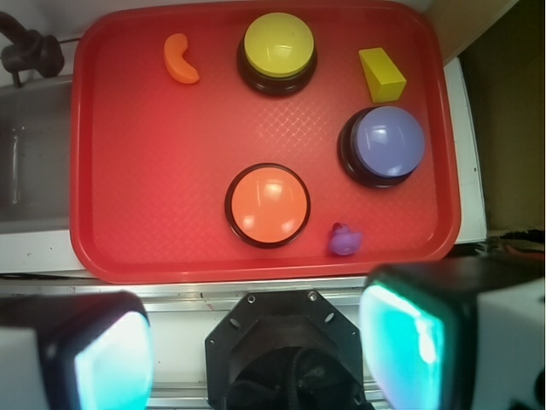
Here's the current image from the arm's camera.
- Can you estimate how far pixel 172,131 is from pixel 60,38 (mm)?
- About 197 mm.
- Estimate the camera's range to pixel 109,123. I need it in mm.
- About 306 mm.
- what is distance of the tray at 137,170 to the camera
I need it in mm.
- About 303 mm.
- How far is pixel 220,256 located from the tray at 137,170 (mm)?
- About 130 mm.
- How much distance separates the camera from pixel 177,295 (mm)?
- About 294 mm.
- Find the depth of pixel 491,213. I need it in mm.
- About 302 mm.
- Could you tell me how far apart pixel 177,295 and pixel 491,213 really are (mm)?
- About 362 mm.
